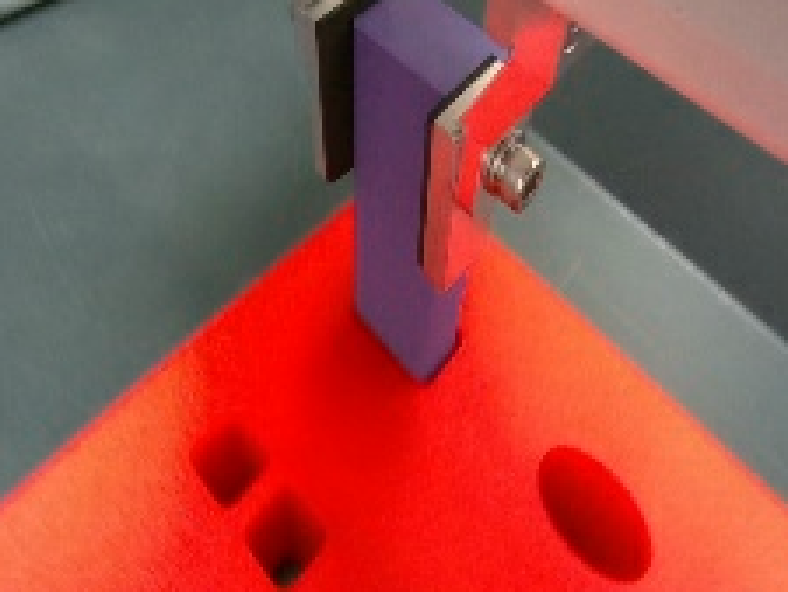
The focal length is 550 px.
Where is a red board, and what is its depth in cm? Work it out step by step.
Position in the image: (281, 537)
Opposite edges: (29, 483), (758, 483)
Apparent size = 758 - 29 = 729 px
True size ≈ 22.6 cm
Distance from the camera = focal length * true size / apparent size = 550 * 22.6 / 729 = 17.1 cm
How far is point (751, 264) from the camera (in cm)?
27.7
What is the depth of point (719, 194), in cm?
27.8
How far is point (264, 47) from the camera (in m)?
0.346
